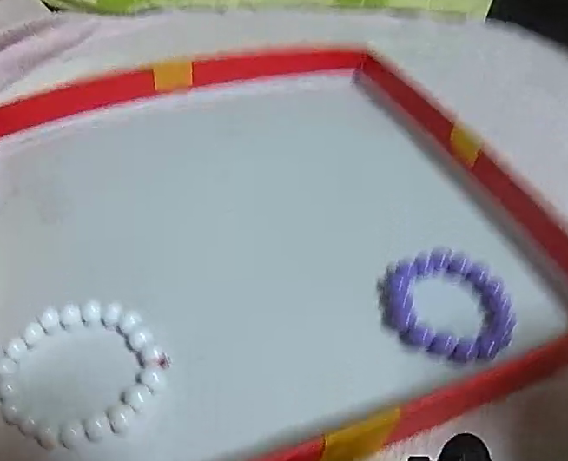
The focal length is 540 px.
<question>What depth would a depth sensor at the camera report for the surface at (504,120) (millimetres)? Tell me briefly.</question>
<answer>I'd say 384 mm.</answer>
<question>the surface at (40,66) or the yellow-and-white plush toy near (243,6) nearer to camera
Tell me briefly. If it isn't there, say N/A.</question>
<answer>N/A</answer>
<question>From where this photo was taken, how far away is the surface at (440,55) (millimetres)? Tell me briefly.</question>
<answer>About 486 mm.</answer>
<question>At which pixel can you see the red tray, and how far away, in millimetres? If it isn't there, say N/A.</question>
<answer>(481,385), 159 mm</answer>
